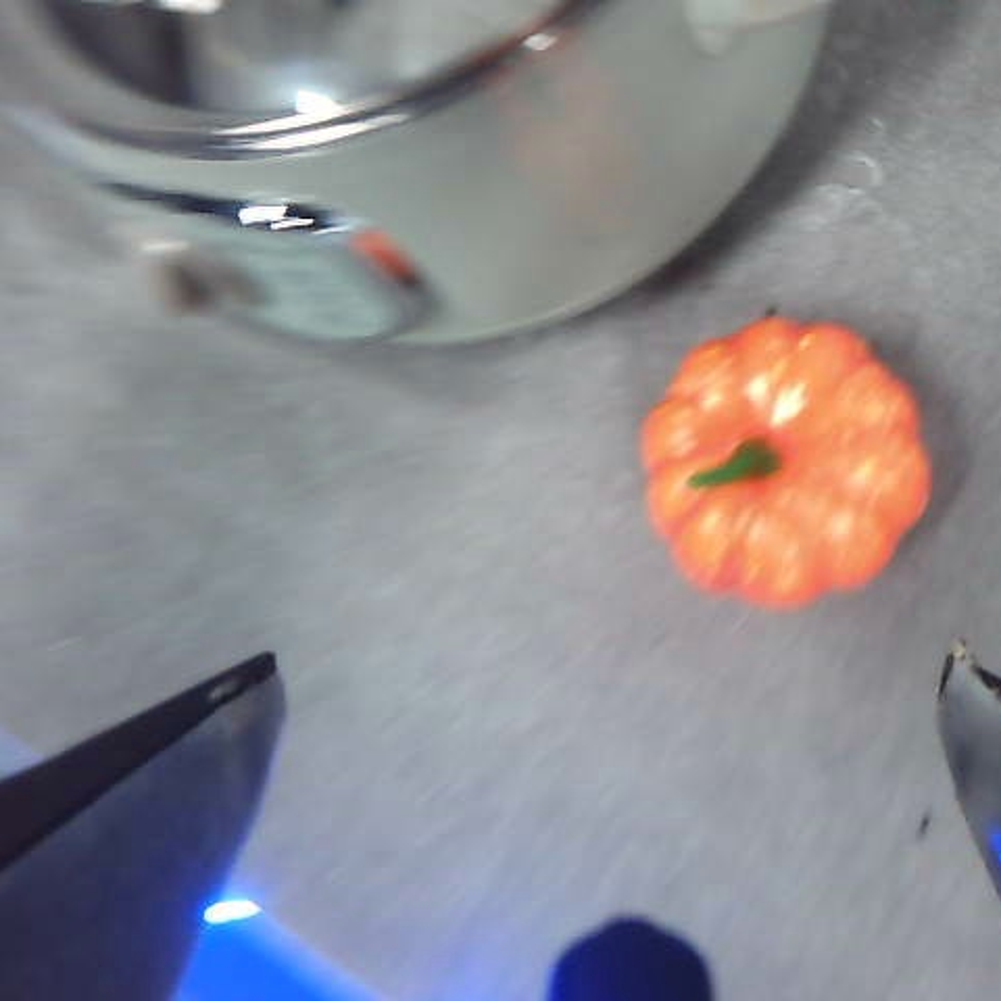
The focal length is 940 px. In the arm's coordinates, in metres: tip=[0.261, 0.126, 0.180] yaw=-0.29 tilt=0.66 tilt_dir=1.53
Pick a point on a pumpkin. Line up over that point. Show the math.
Pumpkin: at (787, 459)
Going straight down, the gripper lands at: (712, 721)
Error right in the image ≈ 0.026 m
Error up in the image ≈ 0.067 m
Image right, in the arm's axes = (cos(yaw), sin(yaw)) = (cos(-0.29), sin(-0.29)) = (0.958, -0.286)
Image up, in the arm's axes = (-sin(yaw), cos(yaw)) = (0.286, 0.958)
Move = error right × image right + error up × image up = 0.026 × (0.958, -0.286) + 0.067 × (0.286, 0.958) = (0.044, 0.057) m
Goal = tip + move = (0.261, 0.126) + (0.044, 0.057) = (0.305, 0.183) m
Length of the move = √(0.044² + 0.057²) = 0.072 m
Already lined up (within 0.02 m)? 0.072 ≥ 0.02, so no
